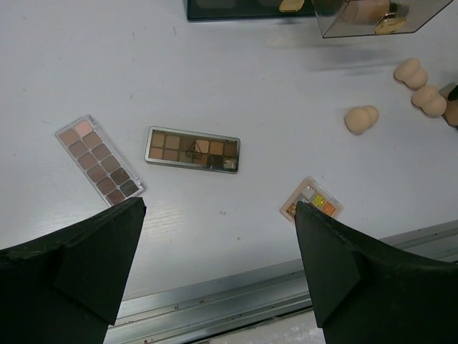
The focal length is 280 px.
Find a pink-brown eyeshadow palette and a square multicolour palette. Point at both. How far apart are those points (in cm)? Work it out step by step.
Pink-brown eyeshadow palette: at (83, 139), depth ≈ 37.3 cm
Square multicolour palette: at (310, 193), depth ≈ 41.4 cm
Offset across the image ≈ 32.4 cm
Depth offset = 41.4 - 37.3 = 4.1 cm
Total distance = √(offset across the image² + depth offset²) = √(32.4² + 4.1²) = 32.7 cm
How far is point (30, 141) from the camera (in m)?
0.365
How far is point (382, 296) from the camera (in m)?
0.065
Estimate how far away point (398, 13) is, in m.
0.365
